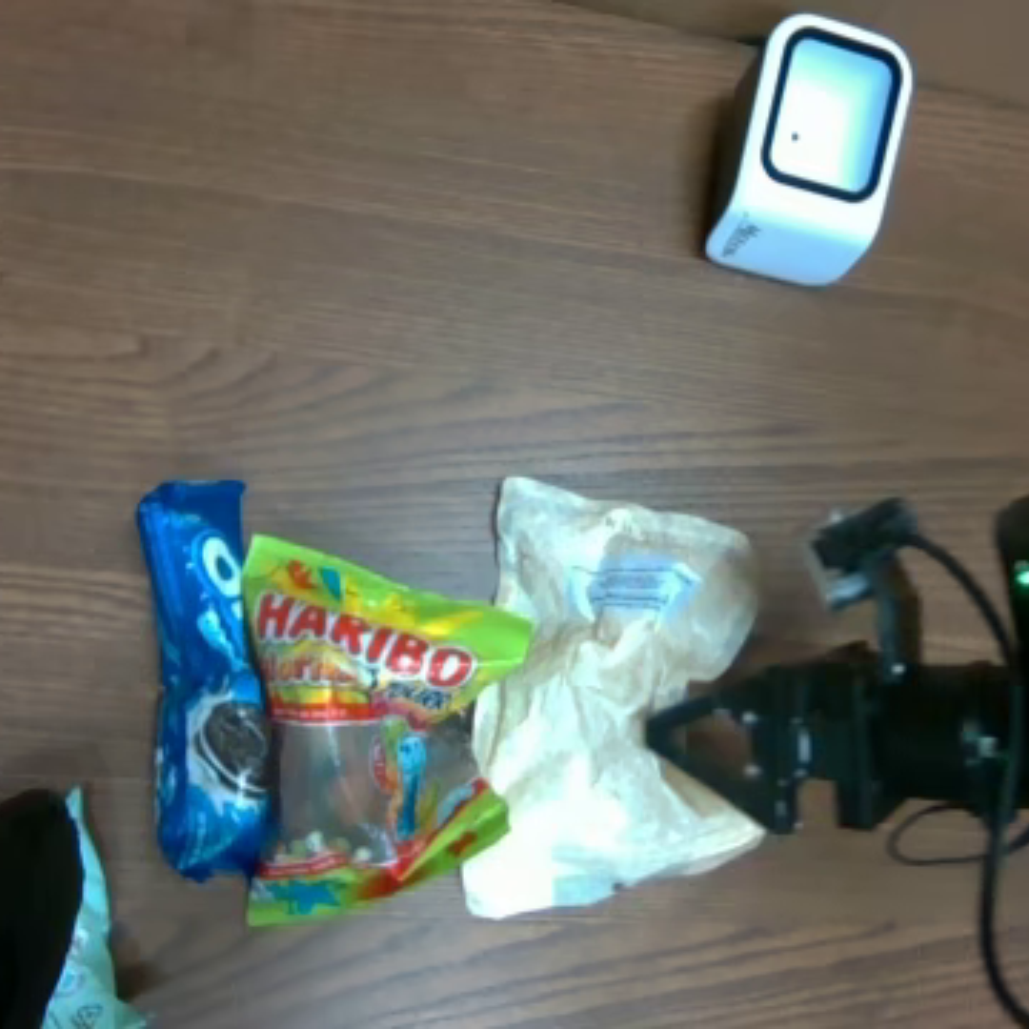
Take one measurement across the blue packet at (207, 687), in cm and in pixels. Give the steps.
Real size ≈ 18.1 cm
Edges: (195, 483), (218, 871)
Size in pixels = √((218 - 195)² + (871 - 483)²) = 389 px
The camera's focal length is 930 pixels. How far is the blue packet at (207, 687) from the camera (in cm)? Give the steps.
Distance = focal length · real size / size in pixels = 930 · 18.1 / 389 = 43.3 cm
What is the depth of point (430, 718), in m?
0.447
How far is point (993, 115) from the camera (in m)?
0.641
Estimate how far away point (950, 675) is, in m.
0.377
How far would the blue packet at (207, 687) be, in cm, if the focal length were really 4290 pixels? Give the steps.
Distance = focal length · real size / size in pixels = 4290 · 18.1 / 389 = 199.6 cm
